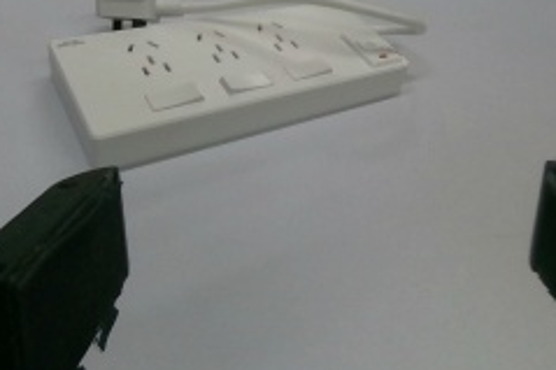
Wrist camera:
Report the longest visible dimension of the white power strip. Roughly 21.0 centimetres.
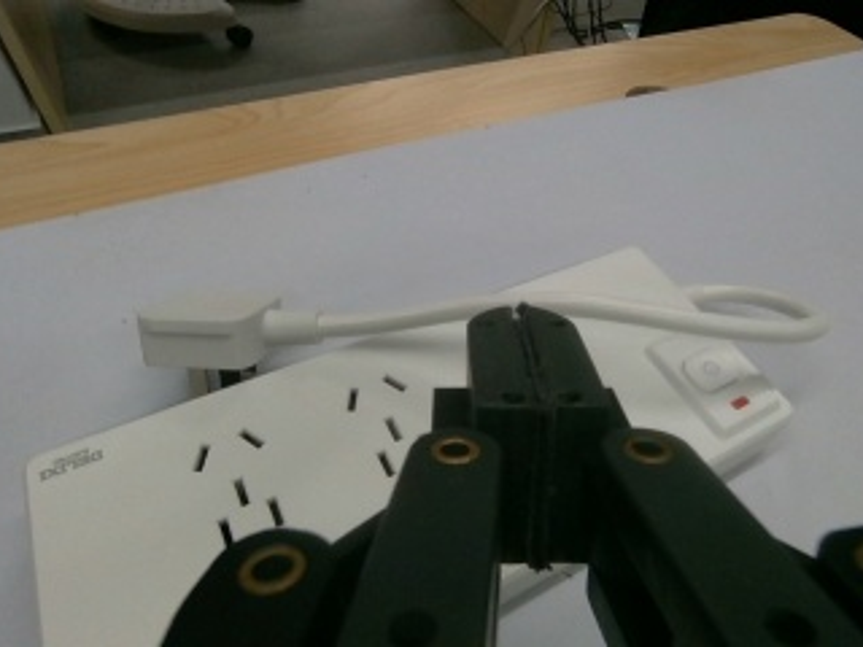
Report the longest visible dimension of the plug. Roughly 3.5 centimetres.
